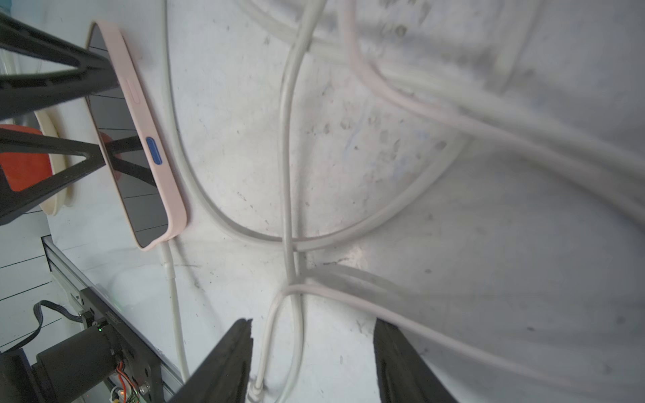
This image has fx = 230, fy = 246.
(1) Depth reading at the spot at pixel (52, 209) (mm)? Format: JSON
Solution: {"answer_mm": 301}
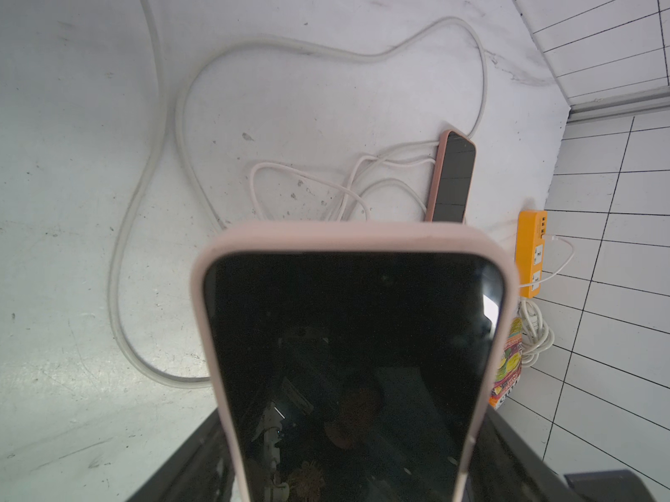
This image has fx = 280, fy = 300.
(2) Depth reading at the spot at pixel (106, 346) (mm)? Format: JSON
Solution: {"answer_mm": 201}
